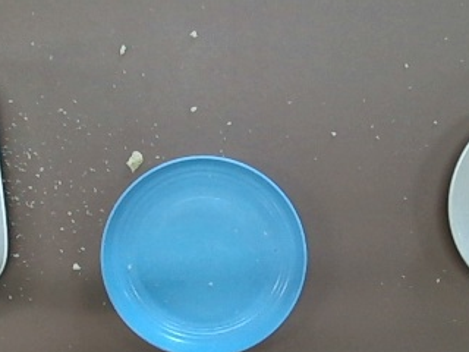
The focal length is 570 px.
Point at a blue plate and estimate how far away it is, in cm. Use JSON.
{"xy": [202, 254], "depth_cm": 56.5}
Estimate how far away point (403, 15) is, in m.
0.526
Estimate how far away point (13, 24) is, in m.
0.537
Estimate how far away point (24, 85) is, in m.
0.547
